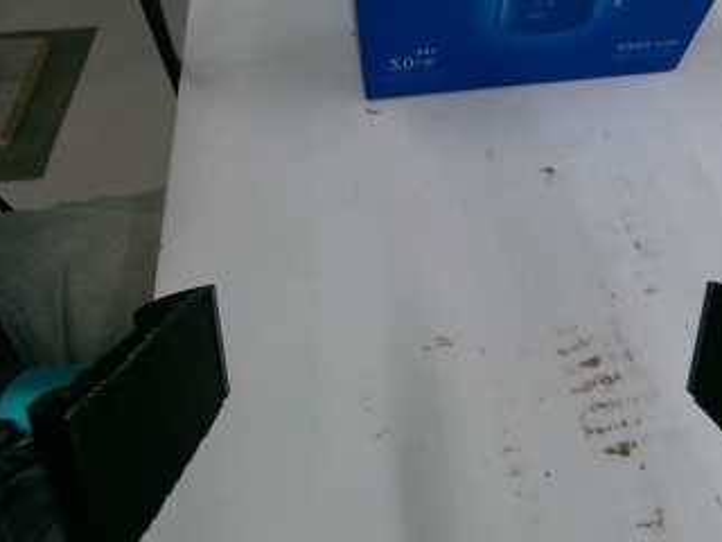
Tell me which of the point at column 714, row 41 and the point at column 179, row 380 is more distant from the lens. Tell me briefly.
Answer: The point at column 714, row 41 lies farther out.
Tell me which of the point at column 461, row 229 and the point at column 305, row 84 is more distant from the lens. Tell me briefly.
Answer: The point at column 305, row 84 lies farther out.
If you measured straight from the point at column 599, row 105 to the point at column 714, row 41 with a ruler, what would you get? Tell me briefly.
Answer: Roughly 0.132 meters.
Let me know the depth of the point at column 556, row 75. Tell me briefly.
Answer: I'd say 0.358 meters.
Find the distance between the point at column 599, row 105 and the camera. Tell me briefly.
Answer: Around 0.348 meters.
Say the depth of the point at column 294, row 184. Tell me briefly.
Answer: About 0.335 meters.
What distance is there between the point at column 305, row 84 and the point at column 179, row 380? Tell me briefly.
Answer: I get 0.342 meters.
